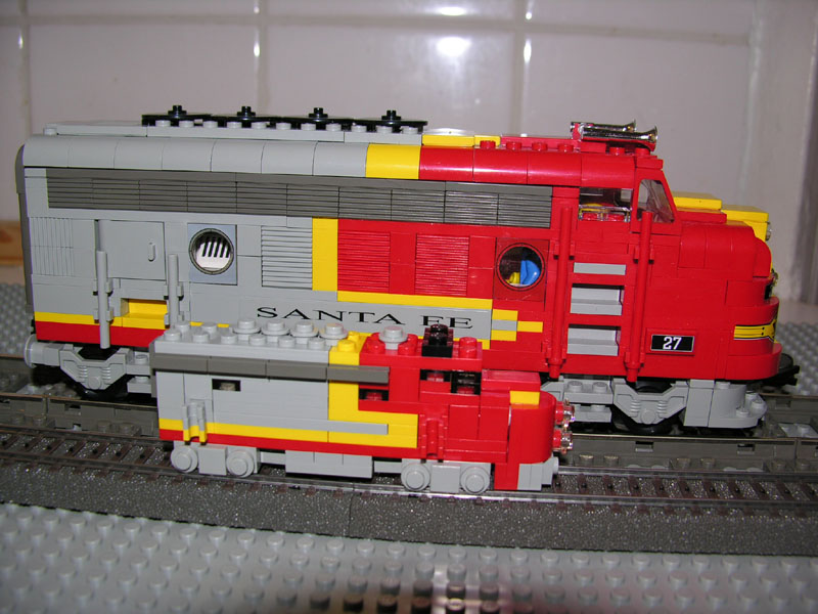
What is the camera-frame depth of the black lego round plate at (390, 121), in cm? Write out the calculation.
Edges: (354, 120), (427, 124)
Real size across the line of sight ≈ 2.4 cm
Size in the image = √((427 − 354)² + (124 − 120)²) = 73 px
Focal length ≈ 830 px
Distance from the camera = focal length × real size / size in the image = 830 × 2.4 / 73 = 27.3 cm
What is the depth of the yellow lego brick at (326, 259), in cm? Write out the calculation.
Edges: (325, 219), (324, 291)
Real size across the line of sight ≈ 2.2 cm
Size in the image = √((325 − 324)² + (291 − 219)²) = 72 px
Distance from the camera = focal length × real size / size in the image = 830 × 2.2 / 72 = 25.4 cm
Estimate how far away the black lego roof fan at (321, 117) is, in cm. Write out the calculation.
Edges: (280, 118), (355, 121)
Real size across the line of sight ≈ 2.4 cm
Size in the image = √((355 − 280)² + (121 − 118)²) = 75 px
Distance from the camera = focal length × real size / size in the image = 830 × 2.4 / 75 = 26.6 cm
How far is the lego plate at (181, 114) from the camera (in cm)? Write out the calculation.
Edges: (141, 117), (213, 117)
Real size across the line of sight ≈ 2.4 cm
Size in the image = 213 − 141 = 72 px
Distance from the camera = focal length × real size / size in the image = 830 × 2.4 / 72 = 27.7 cm
